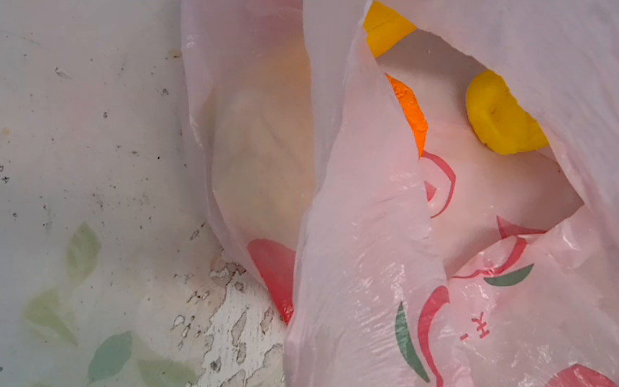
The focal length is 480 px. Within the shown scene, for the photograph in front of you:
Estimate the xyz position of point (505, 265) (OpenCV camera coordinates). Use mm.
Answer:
(108, 38, 264)

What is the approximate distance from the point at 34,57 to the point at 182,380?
0.200 m

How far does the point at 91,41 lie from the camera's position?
31.2cm

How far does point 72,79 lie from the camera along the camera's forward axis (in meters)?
0.300

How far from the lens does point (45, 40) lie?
1.001ft

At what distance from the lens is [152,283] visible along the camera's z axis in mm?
267

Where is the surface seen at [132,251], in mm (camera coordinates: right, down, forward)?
(-98, 31, 271)

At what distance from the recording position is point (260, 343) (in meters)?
0.268

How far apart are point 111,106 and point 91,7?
2.70 inches

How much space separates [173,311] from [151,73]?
14.2 centimetres

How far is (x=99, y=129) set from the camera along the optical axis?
11.50 inches

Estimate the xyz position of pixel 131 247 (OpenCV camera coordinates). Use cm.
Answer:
(-9.9, 2.9, 27.1)

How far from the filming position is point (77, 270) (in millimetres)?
261

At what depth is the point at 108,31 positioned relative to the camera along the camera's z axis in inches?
12.51

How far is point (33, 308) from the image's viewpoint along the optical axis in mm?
249
